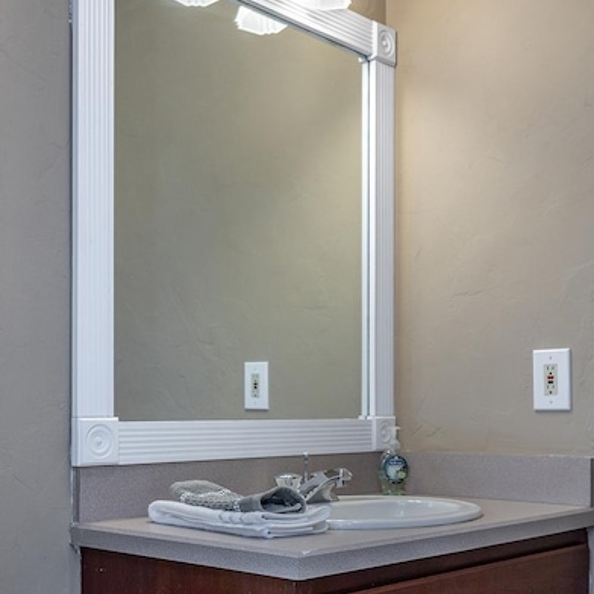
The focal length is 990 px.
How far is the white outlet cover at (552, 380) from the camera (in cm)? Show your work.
Opposite edges: (551, 348), (552, 413)
Actual size: about 13.8 cm
Size in the image = sqrt((552 - 551)^2 + (413 - 348)^2) = 65 px
Distance from the camera = focal length * actual size / size in the image = 990 * 13.8 / 65 = 210.2 cm
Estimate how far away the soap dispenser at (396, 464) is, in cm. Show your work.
Opposite edges: (394, 425), (394, 495)
Actual size: about 15.7 cm
Size in the image = 495 - 425 = 70 px
Distance from the camera = focal length * actual size / size in the image = 990 * 15.7 / 70 = 222.0 cm
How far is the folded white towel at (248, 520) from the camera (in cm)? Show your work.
Opposite edges: (148, 517), (327, 525)
Actual size: about 27.8 cm
Size in the image = sqrt((327 - 148)^2 + (525 - 517)^2) = 179 px
Distance from the camera = focal length * actual size / size in the image = 990 * 27.8 / 179 = 153.8 cm
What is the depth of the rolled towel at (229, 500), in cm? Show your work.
Opposite edges: (172, 493), (305, 501)
Actual size: about 22.0 cm
Size in the image = sqrt((305 - 172)^2 + (501 - 493)^2) = 133 px
Distance from the camera = focal length * actual size / size in the image = 990 * 22.0 / 133 = 163.8 cm
